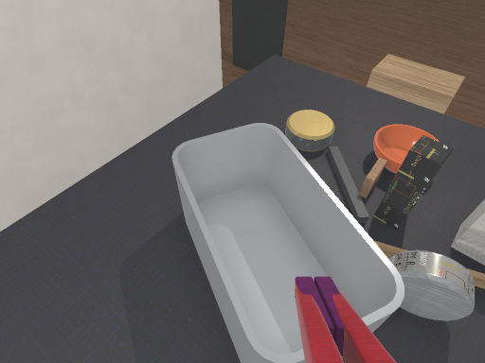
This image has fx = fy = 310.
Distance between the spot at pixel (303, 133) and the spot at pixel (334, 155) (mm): 64 mm
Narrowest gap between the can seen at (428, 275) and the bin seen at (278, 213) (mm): 33 mm
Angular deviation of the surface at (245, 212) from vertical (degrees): 90°
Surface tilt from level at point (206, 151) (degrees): 90°
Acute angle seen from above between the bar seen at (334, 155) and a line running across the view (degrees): 85°
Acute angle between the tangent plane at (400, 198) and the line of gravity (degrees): 0°
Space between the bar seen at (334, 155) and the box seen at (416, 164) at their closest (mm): 13 mm
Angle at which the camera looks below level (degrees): 48°
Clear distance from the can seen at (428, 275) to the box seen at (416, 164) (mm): 77 mm
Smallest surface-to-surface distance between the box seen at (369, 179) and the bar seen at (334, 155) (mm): 5 mm
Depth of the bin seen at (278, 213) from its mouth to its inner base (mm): 114 mm
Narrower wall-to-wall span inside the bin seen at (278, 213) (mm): 130 mm
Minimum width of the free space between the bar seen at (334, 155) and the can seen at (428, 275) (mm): 82 mm
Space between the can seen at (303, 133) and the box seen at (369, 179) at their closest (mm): 90 mm
